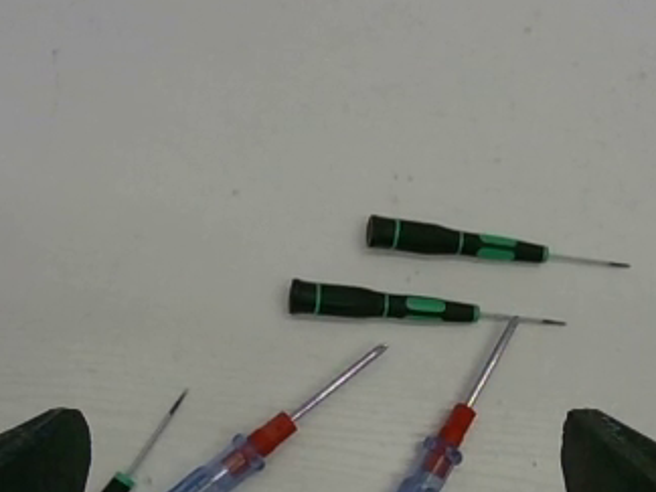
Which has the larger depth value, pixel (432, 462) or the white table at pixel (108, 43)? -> the white table at pixel (108, 43)
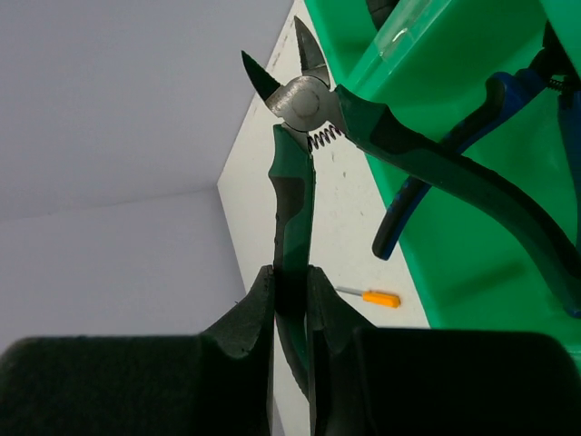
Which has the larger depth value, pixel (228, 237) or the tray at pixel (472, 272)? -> pixel (228, 237)
